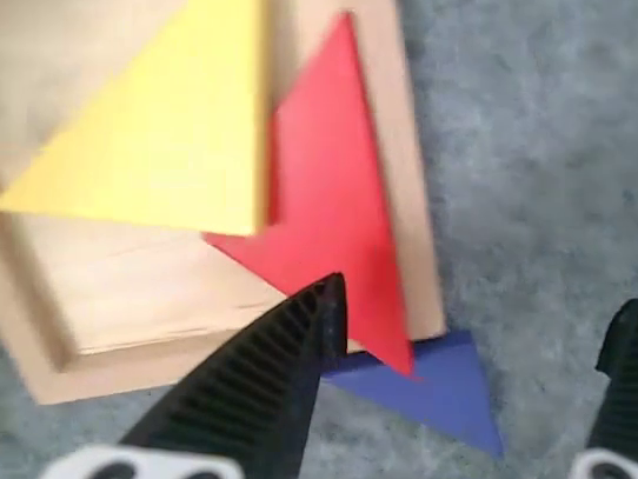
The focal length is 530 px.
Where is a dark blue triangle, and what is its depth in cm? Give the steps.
Pixel: (436, 390)
Endpoints: (410, 419), (449, 333)
Size in the image = sqrt((449 - 410)**2 + (419 - 333)**2) = 94 px
Real size ~ 3.2 cm
Depth = focal length * real size / size in the image = 530 * 3.2 / 94 = 18.0 cm
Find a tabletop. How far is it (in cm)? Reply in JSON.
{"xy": [589, 101], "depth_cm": 15.2}
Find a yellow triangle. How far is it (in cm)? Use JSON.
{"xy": [178, 125], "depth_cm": 13.9}
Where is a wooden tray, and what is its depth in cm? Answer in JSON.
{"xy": [399, 55], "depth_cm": 13.6}
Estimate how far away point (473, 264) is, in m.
0.167
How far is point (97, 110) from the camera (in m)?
0.138
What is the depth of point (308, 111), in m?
0.140
